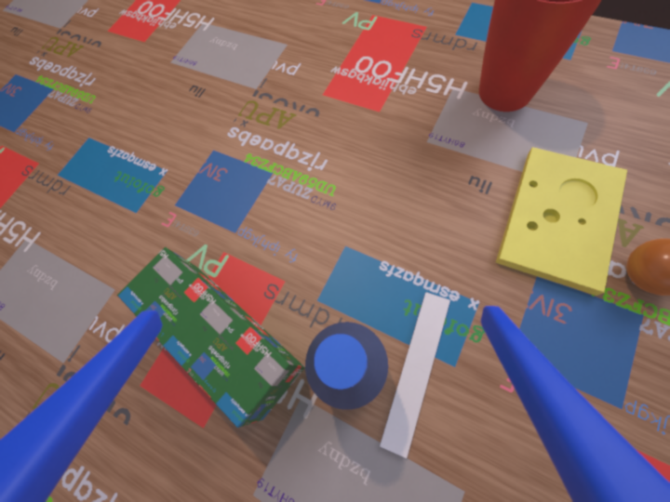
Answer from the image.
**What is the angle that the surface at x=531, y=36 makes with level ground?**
Approximately 86 degrees

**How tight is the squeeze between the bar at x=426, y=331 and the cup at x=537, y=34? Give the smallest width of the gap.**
Approximately 22.3cm

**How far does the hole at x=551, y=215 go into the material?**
Approximately 0.8cm

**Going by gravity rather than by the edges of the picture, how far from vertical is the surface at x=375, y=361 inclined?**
Approximately 33 degrees

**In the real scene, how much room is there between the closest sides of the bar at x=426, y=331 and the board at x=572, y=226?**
Approximately 5.8cm

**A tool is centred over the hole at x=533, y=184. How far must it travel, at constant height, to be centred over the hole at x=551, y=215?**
Approximately 3.6cm

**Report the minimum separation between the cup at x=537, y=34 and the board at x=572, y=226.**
Approximately 5.5cm

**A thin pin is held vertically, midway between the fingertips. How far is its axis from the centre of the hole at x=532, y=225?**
Approximately 20.1cm

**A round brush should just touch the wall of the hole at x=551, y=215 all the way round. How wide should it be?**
Approximately 1.5cm

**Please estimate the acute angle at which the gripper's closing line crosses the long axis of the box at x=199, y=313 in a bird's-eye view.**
Approximately 41 degrees

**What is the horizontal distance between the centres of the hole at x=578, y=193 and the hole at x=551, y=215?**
Approximately 3.5cm

